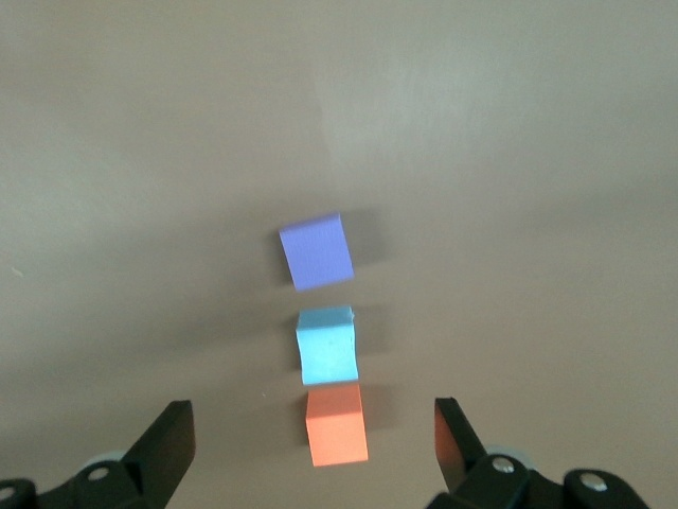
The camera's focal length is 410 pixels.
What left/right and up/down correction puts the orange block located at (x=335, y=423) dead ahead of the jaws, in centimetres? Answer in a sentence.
Shift it 0.6 centimetres right and 15.6 centimetres down.

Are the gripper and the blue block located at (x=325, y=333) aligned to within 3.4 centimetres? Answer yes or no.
No.

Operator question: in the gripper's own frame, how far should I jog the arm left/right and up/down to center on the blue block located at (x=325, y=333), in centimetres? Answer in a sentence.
It's 0.3 centimetres left and 5.1 centimetres down.

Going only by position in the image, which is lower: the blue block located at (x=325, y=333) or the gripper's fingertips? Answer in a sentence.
The gripper's fingertips are lower in the image.

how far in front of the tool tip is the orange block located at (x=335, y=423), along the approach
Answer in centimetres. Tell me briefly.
26.8 centimetres.

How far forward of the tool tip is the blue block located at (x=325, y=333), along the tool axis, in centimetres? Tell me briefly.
26.0 centimetres along the approach axis.

